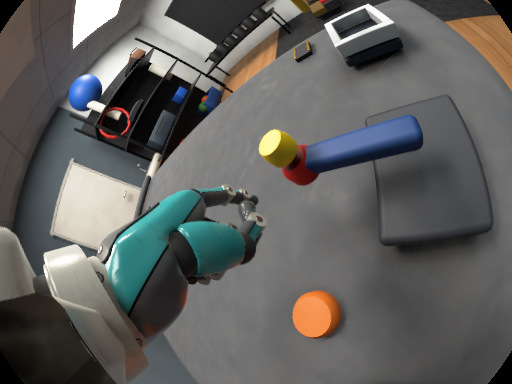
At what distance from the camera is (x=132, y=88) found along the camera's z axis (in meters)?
2.168

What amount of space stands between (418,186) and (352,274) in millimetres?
90

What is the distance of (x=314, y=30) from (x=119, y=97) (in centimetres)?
302.7

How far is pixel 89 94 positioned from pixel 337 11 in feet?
11.956

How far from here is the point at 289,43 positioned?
2.161 m

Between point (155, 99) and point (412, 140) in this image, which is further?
point (155, 99)

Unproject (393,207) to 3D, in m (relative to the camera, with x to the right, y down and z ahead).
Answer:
(0.092, 0.010, 0.097)

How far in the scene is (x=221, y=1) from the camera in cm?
218.6

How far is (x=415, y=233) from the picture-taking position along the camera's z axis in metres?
0.080

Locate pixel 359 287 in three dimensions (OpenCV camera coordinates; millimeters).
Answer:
(87, 80, 121)

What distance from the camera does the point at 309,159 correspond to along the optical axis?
111 mm

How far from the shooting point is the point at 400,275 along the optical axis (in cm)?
9.9

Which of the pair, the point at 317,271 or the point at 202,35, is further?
the point at 202,35

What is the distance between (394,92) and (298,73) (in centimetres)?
19.5

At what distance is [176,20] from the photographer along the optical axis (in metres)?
2.537

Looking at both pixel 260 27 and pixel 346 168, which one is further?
pixel 260 27

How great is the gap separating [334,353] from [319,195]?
162 mm

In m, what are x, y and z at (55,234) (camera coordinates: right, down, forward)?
(-2.868, 0.608, 1.386)

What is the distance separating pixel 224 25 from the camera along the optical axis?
2.783 metres

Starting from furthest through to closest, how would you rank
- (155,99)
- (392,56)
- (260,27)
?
(260,27), (155,99), (392,56)

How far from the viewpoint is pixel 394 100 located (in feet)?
0.450

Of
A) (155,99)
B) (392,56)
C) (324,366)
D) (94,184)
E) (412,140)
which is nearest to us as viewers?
(412,140)

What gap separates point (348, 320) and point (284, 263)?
9.3cm
